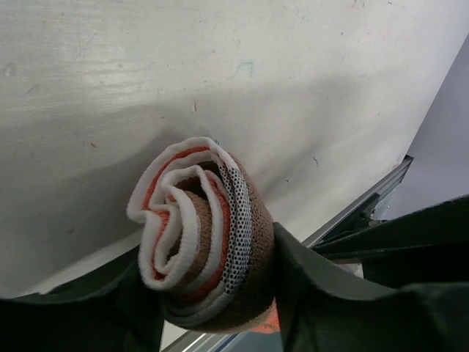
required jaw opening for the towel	0.051 meters
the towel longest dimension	0.075 meters
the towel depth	0.093 meters
